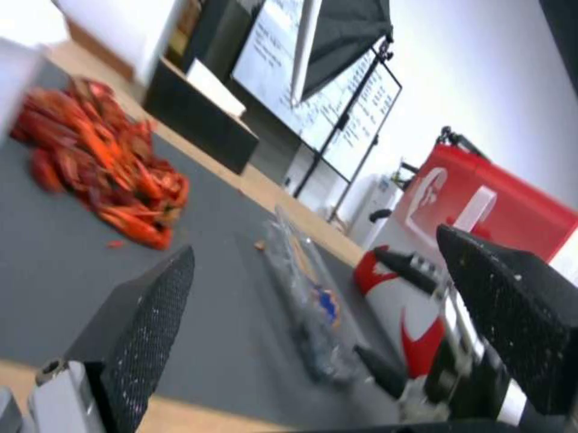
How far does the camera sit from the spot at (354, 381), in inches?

14.4 inches or so.

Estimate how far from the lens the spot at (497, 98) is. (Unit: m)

The depth is 2.972 meters.

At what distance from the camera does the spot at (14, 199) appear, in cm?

About 22.0 centimeters from the camera.

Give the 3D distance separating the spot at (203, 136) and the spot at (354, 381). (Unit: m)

Roughly 0.479 meters.

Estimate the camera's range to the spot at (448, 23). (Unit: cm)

It's roughly 259.8 centimeters from the lens.

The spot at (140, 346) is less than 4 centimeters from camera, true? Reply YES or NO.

NO

